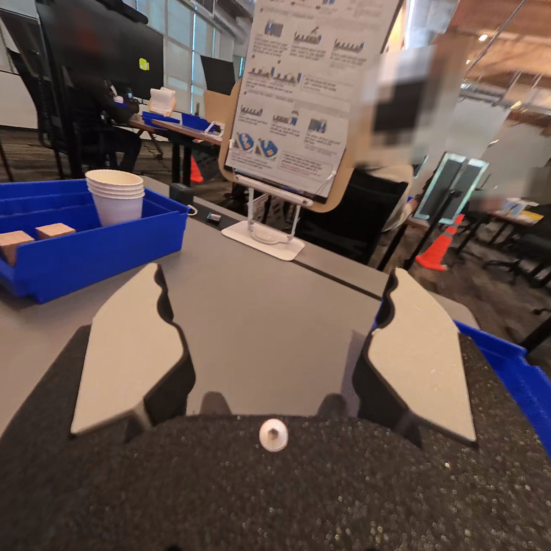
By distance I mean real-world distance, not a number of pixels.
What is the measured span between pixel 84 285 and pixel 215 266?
0.228 m

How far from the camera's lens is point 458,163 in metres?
1.063

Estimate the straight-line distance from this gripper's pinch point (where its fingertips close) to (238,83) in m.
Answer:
0.608

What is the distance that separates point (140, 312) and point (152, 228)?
40.1 cm

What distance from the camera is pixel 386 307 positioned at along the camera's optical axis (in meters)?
0.095

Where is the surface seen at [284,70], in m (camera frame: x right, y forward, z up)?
(0.020, 0.509, 0.452)

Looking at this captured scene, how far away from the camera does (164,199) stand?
51.3cm

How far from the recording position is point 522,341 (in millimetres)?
2014

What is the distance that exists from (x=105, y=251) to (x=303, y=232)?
114.4 cm

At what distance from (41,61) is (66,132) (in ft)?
2.731

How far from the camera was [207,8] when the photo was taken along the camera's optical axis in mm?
4806

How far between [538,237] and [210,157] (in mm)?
4335

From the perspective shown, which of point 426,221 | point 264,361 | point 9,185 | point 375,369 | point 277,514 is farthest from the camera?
point 426,221

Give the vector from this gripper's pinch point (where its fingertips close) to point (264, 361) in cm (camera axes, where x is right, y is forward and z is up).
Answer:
(-1.6, 19.8, -13.6)

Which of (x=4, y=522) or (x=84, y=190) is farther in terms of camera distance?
(x=84, y=190)

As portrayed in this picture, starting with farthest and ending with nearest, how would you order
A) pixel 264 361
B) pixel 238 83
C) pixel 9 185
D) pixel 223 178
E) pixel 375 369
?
pixel 223 178 > pixel 238 83 > pixel 9 185 > pixel 264 361 > pixel 375 369

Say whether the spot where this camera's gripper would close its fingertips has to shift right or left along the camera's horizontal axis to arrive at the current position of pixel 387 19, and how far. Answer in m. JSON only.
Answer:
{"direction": "right", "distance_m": 0.211}

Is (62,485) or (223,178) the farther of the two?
(223,178)

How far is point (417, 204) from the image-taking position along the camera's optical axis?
1.434 m

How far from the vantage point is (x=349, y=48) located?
464 mm

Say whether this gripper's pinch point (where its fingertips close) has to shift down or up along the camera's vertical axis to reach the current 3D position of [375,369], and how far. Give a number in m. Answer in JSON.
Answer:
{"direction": "down", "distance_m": 0.037}

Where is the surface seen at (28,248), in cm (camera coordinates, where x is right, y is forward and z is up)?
(-29.7, 27.8, 3.3)

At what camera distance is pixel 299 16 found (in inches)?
18.72

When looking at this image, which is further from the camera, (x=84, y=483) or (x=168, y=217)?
(x=168, y=217)

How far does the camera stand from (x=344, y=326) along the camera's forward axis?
1.481 feet

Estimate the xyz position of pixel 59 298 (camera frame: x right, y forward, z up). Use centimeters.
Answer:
(-32.5, 34.7, -3.4)

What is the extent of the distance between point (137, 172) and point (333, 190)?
12.444 ft
